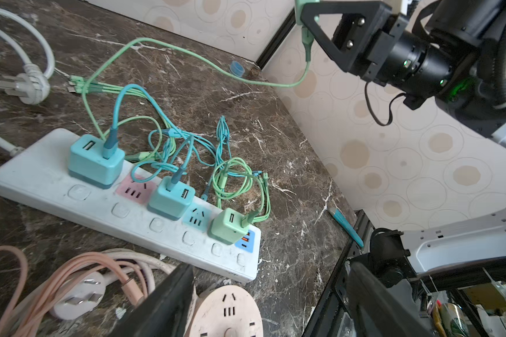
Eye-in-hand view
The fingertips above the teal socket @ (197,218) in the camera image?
no
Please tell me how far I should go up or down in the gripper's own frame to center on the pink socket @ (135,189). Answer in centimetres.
4.9 cm down
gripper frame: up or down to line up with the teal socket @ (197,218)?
down
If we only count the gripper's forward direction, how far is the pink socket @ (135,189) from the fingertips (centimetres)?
14.4 cm
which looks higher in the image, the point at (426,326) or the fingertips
the fingertips
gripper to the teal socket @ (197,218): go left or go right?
left
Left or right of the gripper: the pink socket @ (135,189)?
left
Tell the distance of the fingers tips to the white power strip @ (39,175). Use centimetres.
25.1 cm
